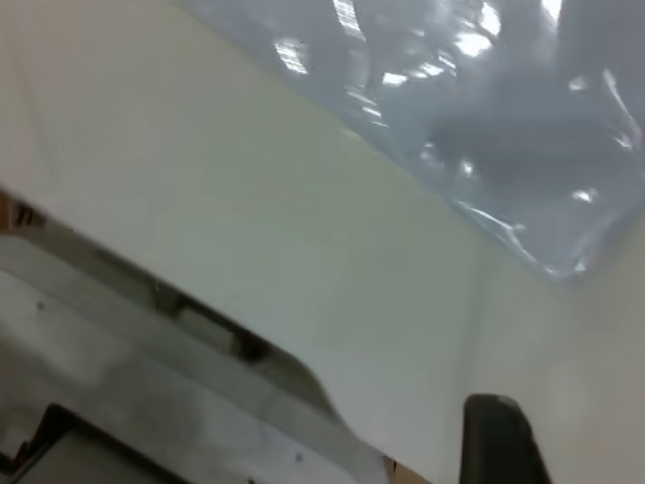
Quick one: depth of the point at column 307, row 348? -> Roughly 0.457 m from the viewpoint.
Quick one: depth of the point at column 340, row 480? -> Roughly 0.800 m from the viewpoint.
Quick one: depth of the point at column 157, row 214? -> Roughly 0.450 m from the viewpoint.
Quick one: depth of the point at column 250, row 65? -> Roughly 0.413 m from the viewpoint.
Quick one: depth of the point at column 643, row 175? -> Roughly 0.392 m from the viewpoint.
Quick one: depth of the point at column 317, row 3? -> Roughly 0.394 m from the viewpoint.
